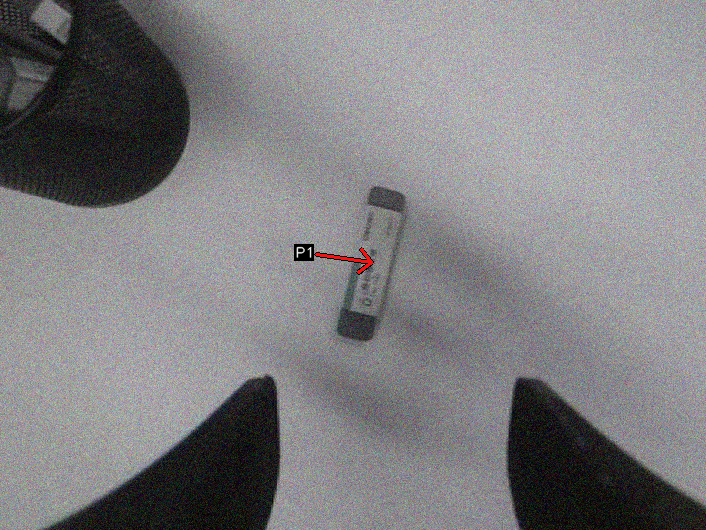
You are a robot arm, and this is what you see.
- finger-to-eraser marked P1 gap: 0.124 meters.
